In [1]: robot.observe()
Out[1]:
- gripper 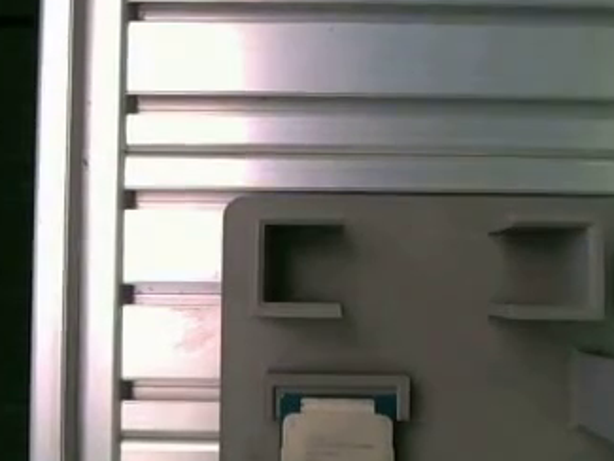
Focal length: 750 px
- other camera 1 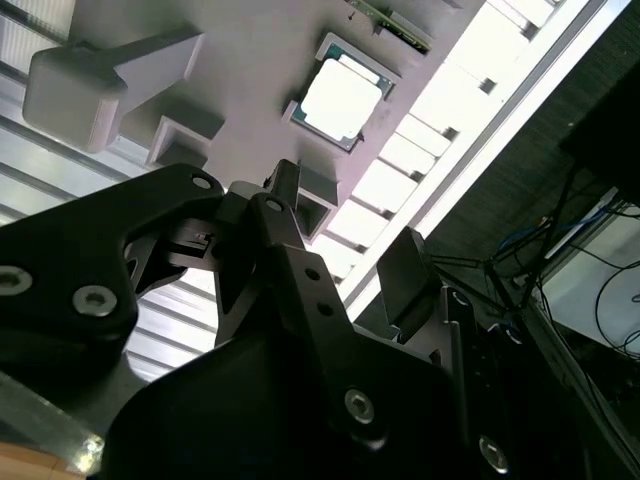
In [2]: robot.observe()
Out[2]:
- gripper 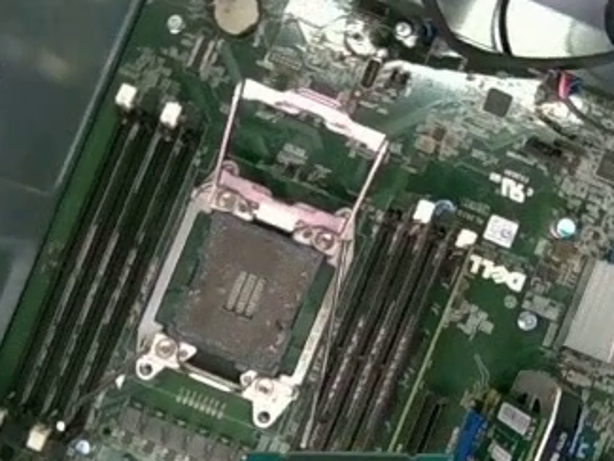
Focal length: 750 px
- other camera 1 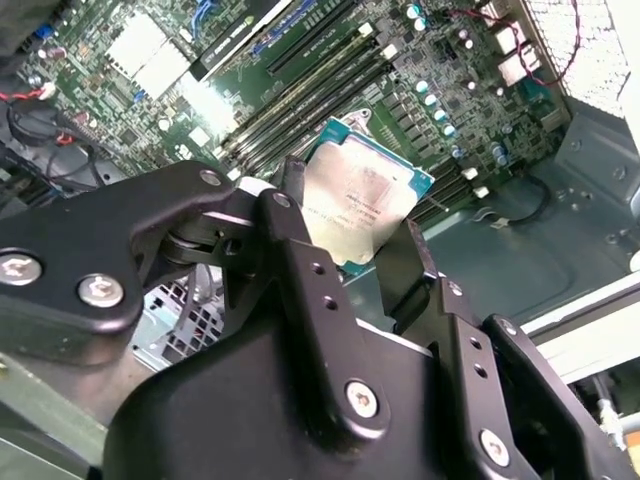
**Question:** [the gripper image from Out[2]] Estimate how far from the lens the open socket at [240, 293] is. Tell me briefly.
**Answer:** Around 33.0 centimetres.

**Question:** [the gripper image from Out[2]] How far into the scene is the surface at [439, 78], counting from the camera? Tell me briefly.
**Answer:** Close to 33.8 centimetres.

